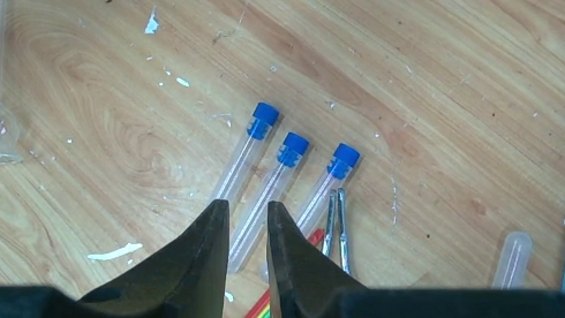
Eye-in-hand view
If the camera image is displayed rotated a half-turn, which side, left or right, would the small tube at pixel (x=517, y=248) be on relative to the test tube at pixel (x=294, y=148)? left
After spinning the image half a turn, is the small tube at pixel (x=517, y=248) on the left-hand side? yes
